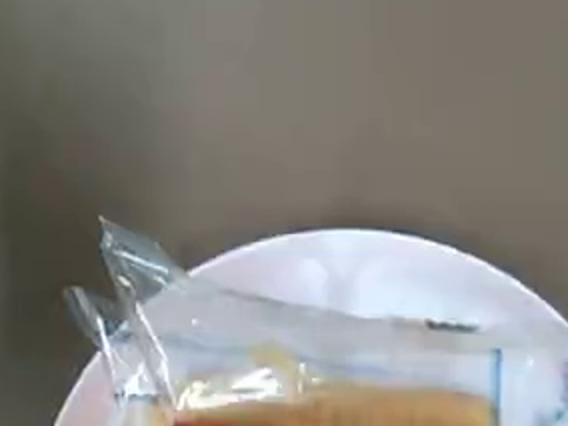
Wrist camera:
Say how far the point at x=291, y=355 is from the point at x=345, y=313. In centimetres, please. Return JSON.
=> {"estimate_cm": 2.2}
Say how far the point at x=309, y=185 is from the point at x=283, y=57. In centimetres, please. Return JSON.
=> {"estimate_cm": 4.5}
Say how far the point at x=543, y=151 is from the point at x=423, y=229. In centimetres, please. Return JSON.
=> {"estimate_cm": 4.8}
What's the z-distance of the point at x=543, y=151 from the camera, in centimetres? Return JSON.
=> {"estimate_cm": 25.4}
